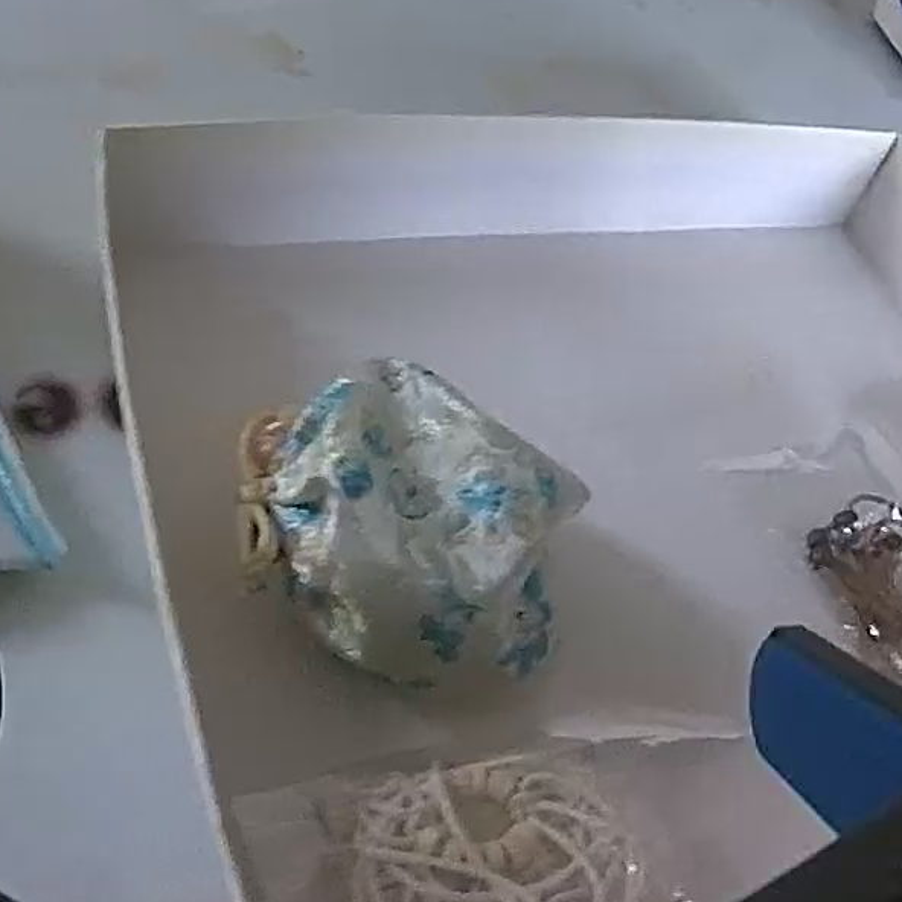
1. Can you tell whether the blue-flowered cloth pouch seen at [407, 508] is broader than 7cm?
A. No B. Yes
B. Yes
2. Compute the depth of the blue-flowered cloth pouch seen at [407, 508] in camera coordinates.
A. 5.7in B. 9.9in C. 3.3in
B. 9.9in
